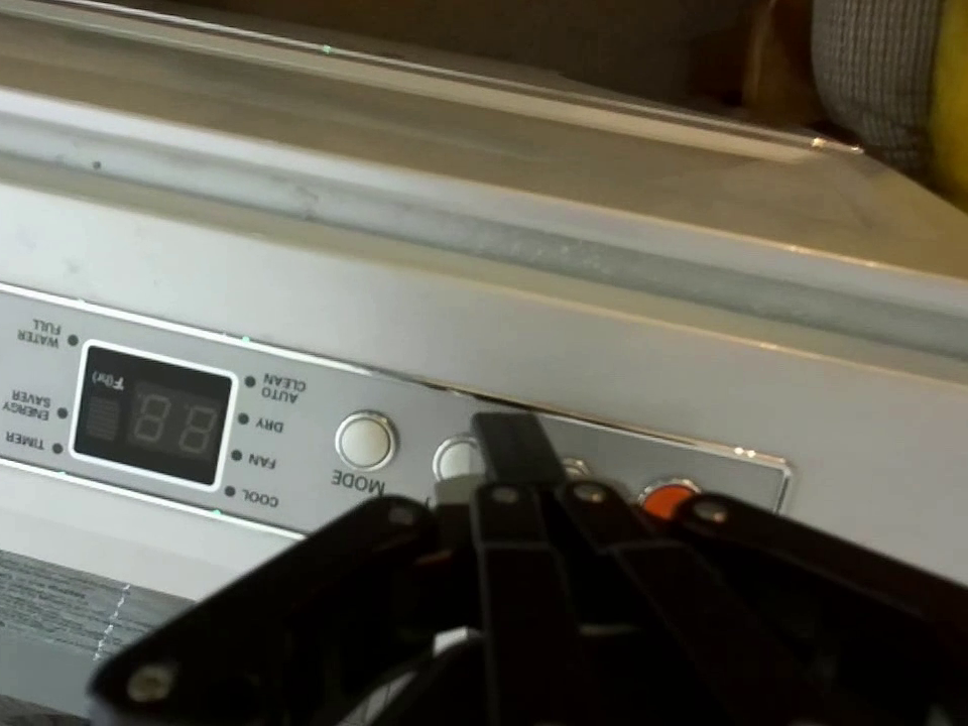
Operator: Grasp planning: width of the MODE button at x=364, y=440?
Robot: 1.5 cm
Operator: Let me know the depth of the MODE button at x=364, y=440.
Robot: 18.9 cm
